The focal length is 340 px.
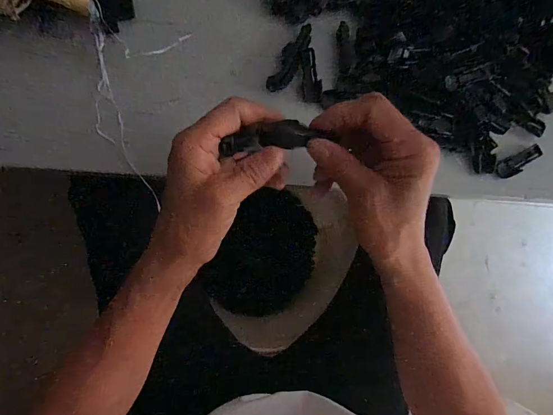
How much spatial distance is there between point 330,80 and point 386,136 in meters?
0.140

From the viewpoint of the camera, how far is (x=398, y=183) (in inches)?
8.34

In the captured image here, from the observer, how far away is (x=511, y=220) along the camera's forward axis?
3.010ft

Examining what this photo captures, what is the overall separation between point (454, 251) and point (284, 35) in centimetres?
83.9

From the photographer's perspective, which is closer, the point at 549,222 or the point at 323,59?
the point at 323,59

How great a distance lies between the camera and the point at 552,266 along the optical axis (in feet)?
3.140

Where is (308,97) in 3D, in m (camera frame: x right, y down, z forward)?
(0.030, -0.104, 0.320)

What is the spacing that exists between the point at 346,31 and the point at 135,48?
19.7 cm

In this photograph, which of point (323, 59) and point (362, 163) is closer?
point (362, 163)

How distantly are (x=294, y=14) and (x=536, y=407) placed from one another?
3.804ft

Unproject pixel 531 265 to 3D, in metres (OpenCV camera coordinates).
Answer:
(0.709, 0.160, 0.944)

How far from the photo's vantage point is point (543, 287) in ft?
3.132

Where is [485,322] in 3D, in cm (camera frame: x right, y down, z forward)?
(57.6, 31.7, 93.7)

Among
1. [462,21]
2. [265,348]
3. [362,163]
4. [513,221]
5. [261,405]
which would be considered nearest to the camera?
[362,163]

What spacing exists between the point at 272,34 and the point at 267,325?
375mm

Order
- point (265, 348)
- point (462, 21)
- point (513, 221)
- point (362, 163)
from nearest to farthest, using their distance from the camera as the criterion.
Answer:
1. point (362, 163)
2. point (462, 21)
3. point (265, 348)
4. point (513, 221)

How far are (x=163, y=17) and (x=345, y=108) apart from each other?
214 mm

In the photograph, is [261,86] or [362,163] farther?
[261,86]

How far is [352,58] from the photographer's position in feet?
1.074

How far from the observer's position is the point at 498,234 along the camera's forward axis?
3.052ft

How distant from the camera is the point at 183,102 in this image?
0.314 m

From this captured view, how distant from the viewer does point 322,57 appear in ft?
1.066

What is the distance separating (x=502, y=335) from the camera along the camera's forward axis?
94.1 centimetres
